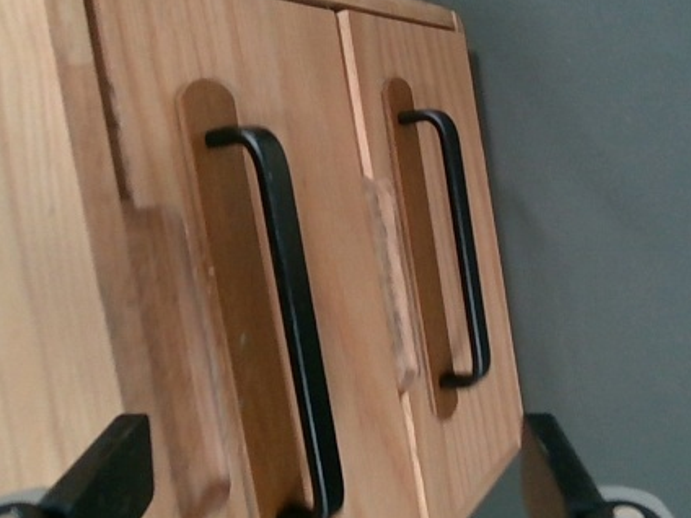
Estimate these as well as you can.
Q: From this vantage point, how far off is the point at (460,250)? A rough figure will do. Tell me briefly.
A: Estimated at 15 in.
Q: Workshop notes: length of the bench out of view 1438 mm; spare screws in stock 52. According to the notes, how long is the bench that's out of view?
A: 1438 mm
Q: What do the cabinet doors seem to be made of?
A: Light-coloured wood
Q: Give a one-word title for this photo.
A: Cabinet
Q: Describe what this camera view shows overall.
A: The view is a tilted close-up of light brown cabinet fronts fitted with two black bar-shaped pulls, each over a darker rounded strip. A plain grey surface fills the right side. Dark gripper parts poke in at the lower left and lower right.
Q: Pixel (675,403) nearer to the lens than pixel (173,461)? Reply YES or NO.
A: NO
